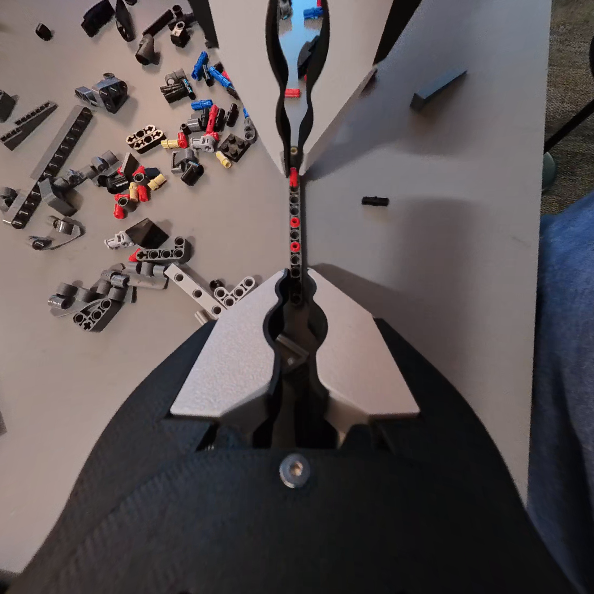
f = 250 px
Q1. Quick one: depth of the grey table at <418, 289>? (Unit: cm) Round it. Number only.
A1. 15

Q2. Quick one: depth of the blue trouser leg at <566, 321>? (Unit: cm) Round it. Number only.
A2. 12

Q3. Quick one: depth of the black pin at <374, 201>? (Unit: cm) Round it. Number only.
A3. 16

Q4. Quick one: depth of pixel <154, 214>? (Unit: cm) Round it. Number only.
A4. 17

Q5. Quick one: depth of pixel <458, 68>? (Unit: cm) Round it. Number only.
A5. 17

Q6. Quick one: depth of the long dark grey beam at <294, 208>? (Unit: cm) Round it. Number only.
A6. 16

